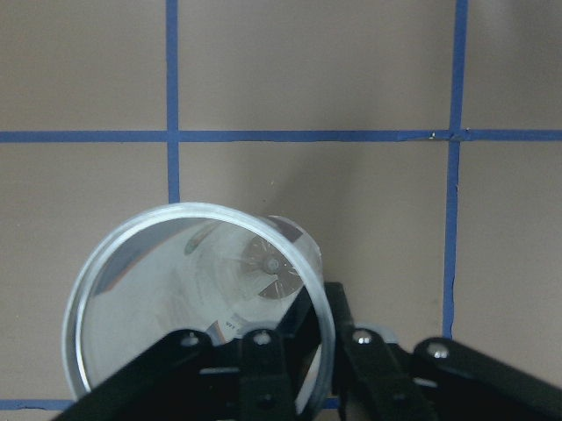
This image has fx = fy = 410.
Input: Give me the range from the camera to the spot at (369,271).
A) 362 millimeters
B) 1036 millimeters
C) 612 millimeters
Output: A
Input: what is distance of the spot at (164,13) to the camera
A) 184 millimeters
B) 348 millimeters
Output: B
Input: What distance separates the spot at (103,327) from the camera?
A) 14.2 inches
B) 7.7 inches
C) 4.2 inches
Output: B
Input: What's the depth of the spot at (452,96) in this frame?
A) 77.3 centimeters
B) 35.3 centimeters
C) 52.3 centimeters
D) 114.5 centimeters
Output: B
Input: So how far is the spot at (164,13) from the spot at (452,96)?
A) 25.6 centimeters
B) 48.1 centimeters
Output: A
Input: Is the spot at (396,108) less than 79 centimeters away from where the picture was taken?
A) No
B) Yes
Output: B
